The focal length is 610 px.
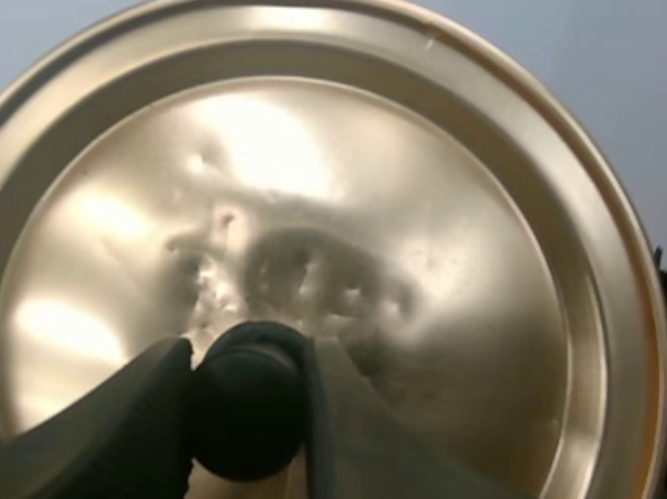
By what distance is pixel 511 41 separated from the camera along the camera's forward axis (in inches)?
18.31

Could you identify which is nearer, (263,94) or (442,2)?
(263,94)

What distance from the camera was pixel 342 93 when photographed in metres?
0.140

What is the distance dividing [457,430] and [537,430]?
0.059 ft

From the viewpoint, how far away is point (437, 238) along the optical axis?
14.2 centimetres

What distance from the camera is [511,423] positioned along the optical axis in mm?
142

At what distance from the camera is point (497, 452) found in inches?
5.60

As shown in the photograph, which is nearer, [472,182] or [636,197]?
[472,182]

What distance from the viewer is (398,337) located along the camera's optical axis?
0.143m

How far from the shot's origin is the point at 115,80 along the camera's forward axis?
0.135m

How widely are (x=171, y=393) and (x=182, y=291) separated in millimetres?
41

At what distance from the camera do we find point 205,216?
0.472 ft

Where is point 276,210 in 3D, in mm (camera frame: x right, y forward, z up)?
(-14, 143, 9)

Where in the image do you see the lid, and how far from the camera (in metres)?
(273, 232), 0.143 metres

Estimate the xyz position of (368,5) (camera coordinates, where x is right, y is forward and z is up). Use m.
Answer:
(0.008, 0.129, 0.053)

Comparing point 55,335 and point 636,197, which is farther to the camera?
point 636,197

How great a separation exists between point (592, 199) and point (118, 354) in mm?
114

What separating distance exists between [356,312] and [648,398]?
0.212 ft
